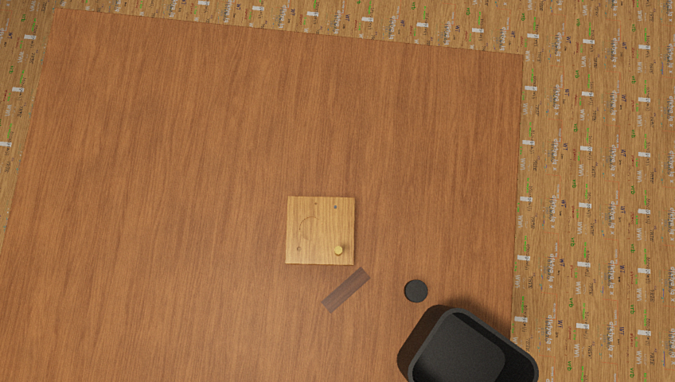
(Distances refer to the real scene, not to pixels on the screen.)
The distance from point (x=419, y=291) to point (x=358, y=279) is 4.1 inches.
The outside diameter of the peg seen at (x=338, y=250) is 0.5 inches.
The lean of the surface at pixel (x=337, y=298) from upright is 90°.
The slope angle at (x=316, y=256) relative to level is 0°.
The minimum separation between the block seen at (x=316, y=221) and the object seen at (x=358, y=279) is 0.4 inches.
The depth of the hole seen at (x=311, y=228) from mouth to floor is 0.2 inches.
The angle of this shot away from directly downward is 10°.
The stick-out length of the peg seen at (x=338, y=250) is 2.4 inches.
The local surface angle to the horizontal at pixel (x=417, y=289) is 0°.
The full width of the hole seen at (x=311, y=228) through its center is 1.6 inches.
